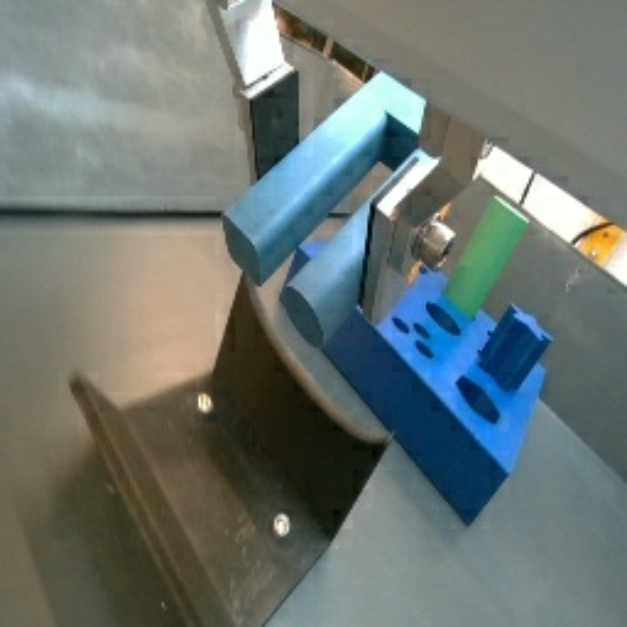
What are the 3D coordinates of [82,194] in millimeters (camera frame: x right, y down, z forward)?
(-195, -77, 329)

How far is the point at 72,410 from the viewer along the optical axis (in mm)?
215

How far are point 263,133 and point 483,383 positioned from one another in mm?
296

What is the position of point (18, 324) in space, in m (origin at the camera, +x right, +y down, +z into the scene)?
(-0.179, 0.005, 0.235)

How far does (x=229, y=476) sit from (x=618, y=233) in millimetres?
582

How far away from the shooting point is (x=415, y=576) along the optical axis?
246mm

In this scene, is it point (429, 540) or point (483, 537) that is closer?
point (429, 540)

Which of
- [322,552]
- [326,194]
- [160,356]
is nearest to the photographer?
[326,194]

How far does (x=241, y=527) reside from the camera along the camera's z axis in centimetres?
20.8

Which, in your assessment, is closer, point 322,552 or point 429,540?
point 322,552

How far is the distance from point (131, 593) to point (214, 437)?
79 millimetres

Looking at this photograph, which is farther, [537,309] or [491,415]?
[537,309]

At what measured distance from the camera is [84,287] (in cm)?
27.9

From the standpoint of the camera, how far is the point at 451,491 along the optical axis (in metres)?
0.303

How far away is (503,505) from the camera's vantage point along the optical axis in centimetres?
33.6

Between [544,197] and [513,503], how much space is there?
1.278ft

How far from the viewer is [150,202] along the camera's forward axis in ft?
1.240

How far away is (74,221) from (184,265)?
9.4 cm

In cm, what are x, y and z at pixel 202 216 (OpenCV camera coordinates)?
(-11.7, -8.2, 43.0)

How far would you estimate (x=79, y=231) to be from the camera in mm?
318

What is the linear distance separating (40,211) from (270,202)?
0.273 m

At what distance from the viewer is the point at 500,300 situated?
0.545m

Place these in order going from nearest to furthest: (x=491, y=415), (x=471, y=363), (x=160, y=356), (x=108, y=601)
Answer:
(x=108, y=601) < (x=160, y=356) < (x=491, y=415) < (x=471, y=363)
